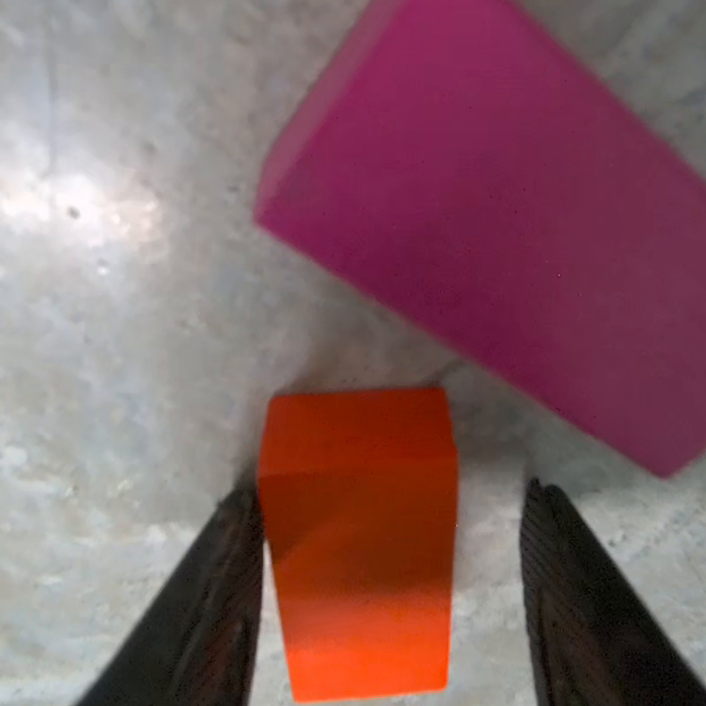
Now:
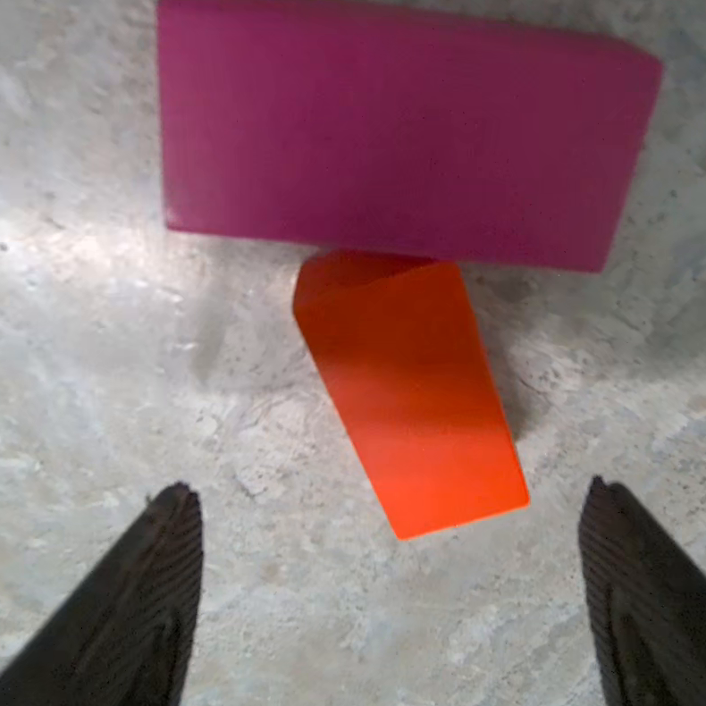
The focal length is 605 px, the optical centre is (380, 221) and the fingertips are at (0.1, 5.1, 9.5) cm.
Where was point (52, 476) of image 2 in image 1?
[85, 504]
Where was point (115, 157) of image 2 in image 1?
[255, 108]
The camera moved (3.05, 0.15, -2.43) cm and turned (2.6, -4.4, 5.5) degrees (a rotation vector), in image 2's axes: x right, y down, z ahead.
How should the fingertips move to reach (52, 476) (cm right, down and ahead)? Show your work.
Same point in image 1: (85, 504)
Lens distortion: small
With the camera's turn undone = (85, 504) rotated by (-2.6, 4.4, -5.5) degrees = (164, 553)
Parallax in x = 164 - 52 = 112 px
Pixels from centre = 164 - 380 = -216 px
Depth = (focal length × move right - pixels from centre × move ahead) / parallax = (605 × 3.05 - (-216) × (-2.43)) / 112 = (1845.25 - 524.88) / 112 = 1320.37 / 112 = 11.8 cm
Right of the camera ≈ -6.4 cm
Down from the camera ≈ 4.7 cm
From the fingertips = (right, down, depth) - fingertips = (-6.4, 4.7, 11.8) - (0.1, 5.1, 9.5) = (-6.5, -0.4, 2.3) cm
Between the fingers? no
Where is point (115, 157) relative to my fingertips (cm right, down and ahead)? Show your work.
Same point in image 1: (255, 108)
Lens distortion: small
With the camera's turn undone = (255, 108) rotated by (-2.6, 4.4, -5.5) degrees = (295, 147)
Parallax in x = 295 - 115 = 180 px
Pixels from centre = 295 - 380 = -85 px
Depth = (focal length × move right - pixels from centre × move ahead) / parallax = (605 × 3.05 - (-85) × (-2.43)) / 180 = (1845.25 - 206.55) / 180 = 1638.7 / 180 = 9.1 cm
Right of the camera = (x - centre x) × depth / focal length = (115 - 380) × 9.1 / 605 = -4.0 cm
Down from the camera = (y - centre y) × depth / focal length = (157 - 221) × 9.1 / 605 = -1.0 cm
From the fingertips = (right, down, depth) - fingertips = (-4.0, -1.0, 9.1) - (0.1, 5.1, 9.5) = (-4.1, -6.1, -0.4) cm
Between the fingers? no
